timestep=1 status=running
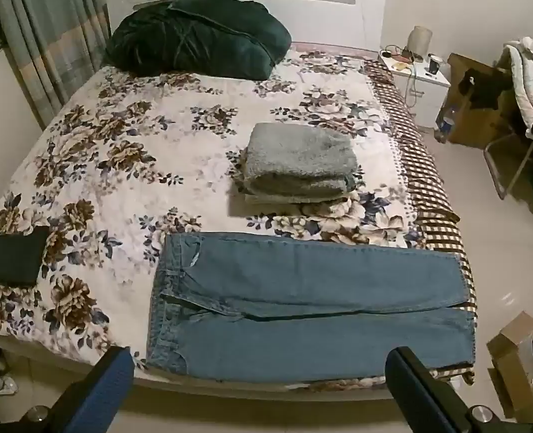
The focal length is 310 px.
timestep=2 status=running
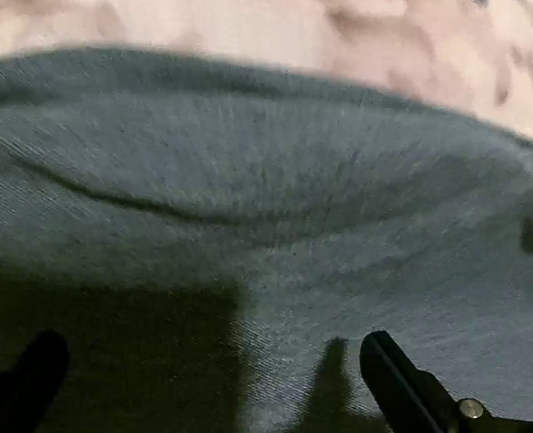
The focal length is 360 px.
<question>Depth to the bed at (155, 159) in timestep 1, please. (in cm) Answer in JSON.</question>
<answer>{"result_cm": 102.4}</answer>
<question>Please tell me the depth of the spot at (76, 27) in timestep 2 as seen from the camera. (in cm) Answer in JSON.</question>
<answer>{"result_cm": 10.6}</answer>
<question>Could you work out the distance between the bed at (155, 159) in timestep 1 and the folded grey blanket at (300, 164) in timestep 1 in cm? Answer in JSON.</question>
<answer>{"result_cm": 53.8}</answer>
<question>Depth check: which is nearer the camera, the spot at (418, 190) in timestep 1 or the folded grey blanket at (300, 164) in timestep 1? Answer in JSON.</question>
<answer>{"result": "folded grey blanket at (300, 164) in timestep 1"}</answer>
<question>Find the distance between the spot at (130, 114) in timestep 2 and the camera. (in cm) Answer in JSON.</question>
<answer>{"result_cm": 10.7}</answer>
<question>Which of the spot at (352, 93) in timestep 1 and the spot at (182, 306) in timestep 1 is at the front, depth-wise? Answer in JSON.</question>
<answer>{"result": "spot at (182, 306) in timestep 1"}</answer>
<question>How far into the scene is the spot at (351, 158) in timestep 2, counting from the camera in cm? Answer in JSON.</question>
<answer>{"result_cm": 11.6}</answer>
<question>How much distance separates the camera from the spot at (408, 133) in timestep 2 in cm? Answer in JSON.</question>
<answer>{"result_cm": 12.0}</answer>
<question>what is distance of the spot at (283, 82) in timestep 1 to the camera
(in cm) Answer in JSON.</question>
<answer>{"result_cm": 139.0}</answer>
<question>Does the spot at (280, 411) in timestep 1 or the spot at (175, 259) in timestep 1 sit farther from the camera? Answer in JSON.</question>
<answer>{"result": "spot at (280, 411) in timestep 1"}</answer>
